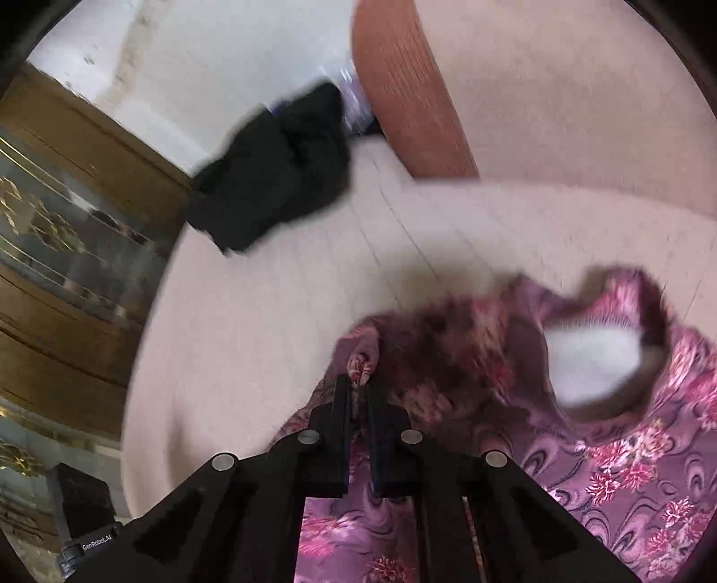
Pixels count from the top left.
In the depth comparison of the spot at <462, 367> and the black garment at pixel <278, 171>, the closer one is the spot at <462, 367>.
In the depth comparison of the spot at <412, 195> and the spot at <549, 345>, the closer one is the spot at <549, 345>.
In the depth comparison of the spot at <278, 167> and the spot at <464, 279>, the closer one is the spot at <464, 279>.
